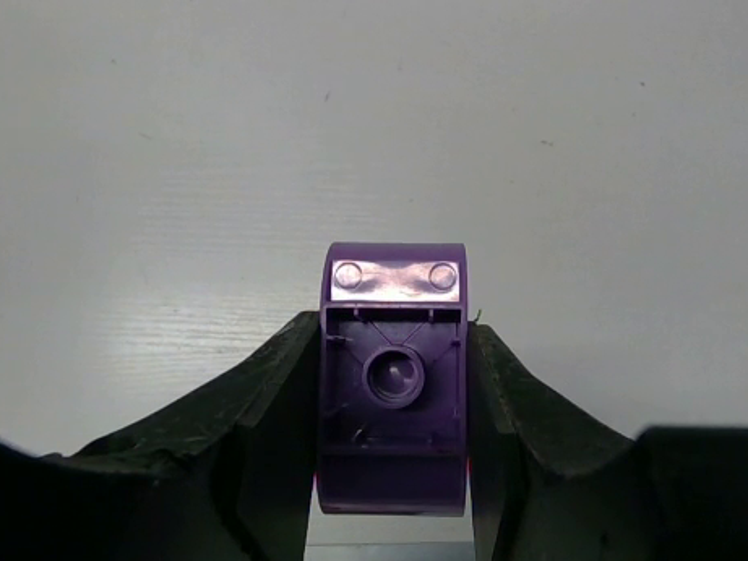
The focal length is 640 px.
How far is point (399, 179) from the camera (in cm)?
39.9
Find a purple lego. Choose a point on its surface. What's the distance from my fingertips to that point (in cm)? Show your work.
Where the fingertips would meet: at (394, 333), depth ≈ 14.9 cm
Purple lego: at (393, 304), depth ≈ 13.6 cm
Forward = object depth - fingertip depth = 13.6 - 14.9 = -1.3 cm
Right of the fingertips ≈ 0.0 cm
Down from the fingertips ≈ -0.8 cm
Total distance = sqrt(forward^2 + right^2 + down^2) = sqrt((-1.3)^2 + 0.0^2 + (-0.8)^2) = 1.5 cm
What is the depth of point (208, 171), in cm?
39.6
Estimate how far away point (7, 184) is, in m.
0.391
